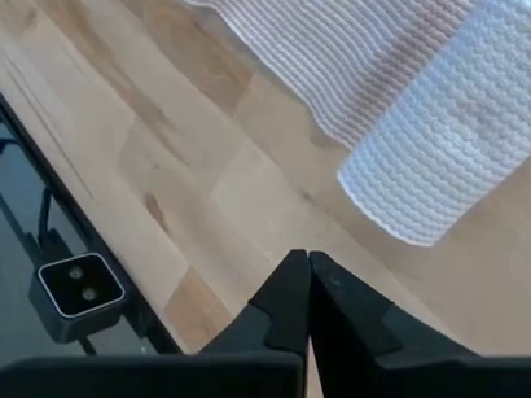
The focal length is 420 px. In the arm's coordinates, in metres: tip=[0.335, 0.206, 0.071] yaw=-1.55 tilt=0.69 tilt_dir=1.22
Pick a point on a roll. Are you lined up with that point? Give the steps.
Roll: at (483, 104)
Spot straight below the gripper: (413, 222)
Gap right in the image ~ 0.031 m
Gap up in the image ~ 0.043 m
Image right, in the arm's axes = (cos(yaw), sin(yaw)) = (cos(-1.55), sin(-1.55)) = (0.021, -1.000)
Image up, in the arm's axes = (-sin(yaw), cos(yaw)) = (1.000, 0.021)
Move = gap right * image right + gap up * image up = 0.031 * (0.021, -1.000) + 0.043 * (1.000, 0.021) = (0.044, -0.030) m
Target = tip + move = (0.335, 0.206) + (0.044, -0.030) = (0.379, 0.176) m
Distance to move = sqrt(0.044**2 + (-0.030)**2) = 0.053 m
Lined up (within 0.02 m)? 0.053 >= 0.02, so no
